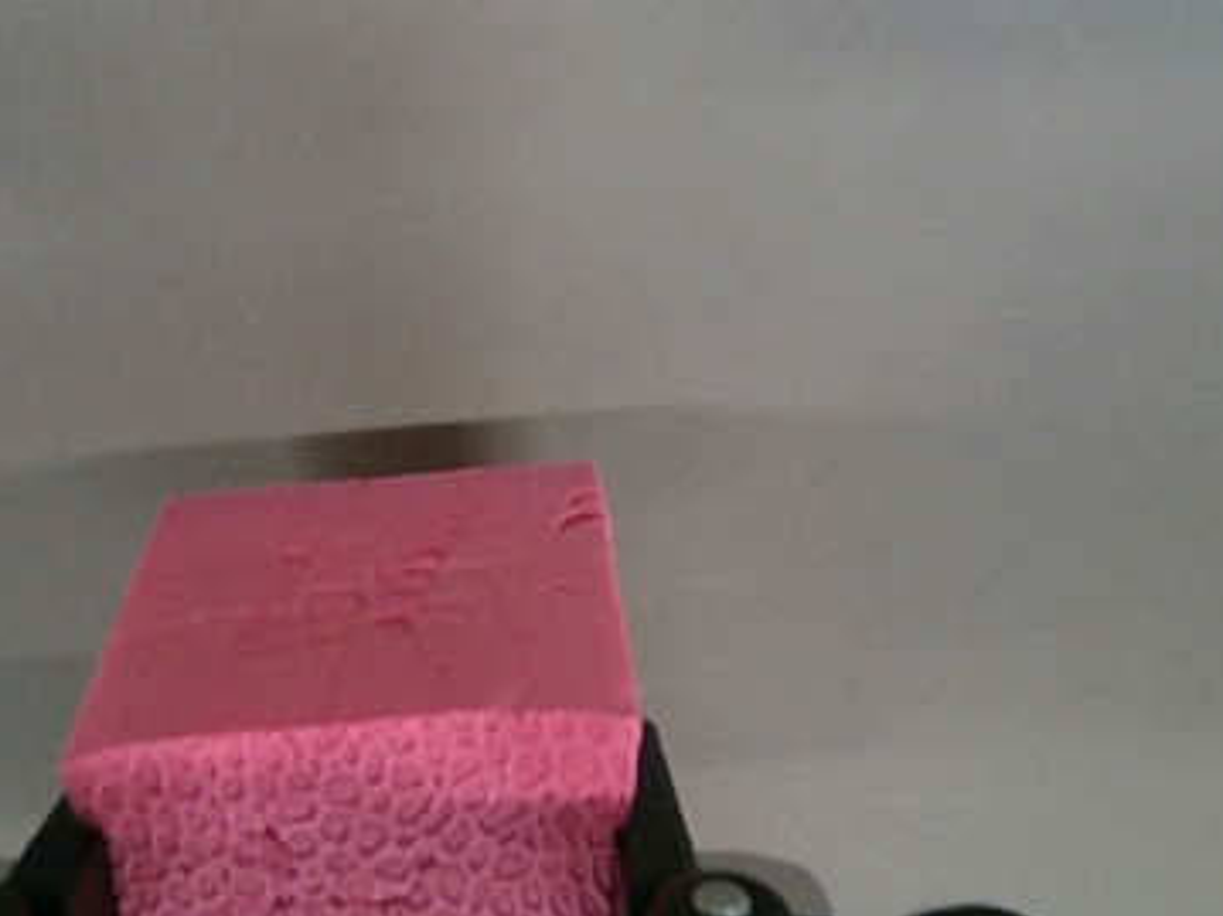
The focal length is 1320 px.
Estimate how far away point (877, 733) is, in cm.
22.6
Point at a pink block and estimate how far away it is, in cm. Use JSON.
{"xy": [355, 754], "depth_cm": 12.7}
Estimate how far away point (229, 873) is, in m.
0.129
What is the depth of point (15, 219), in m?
0.199
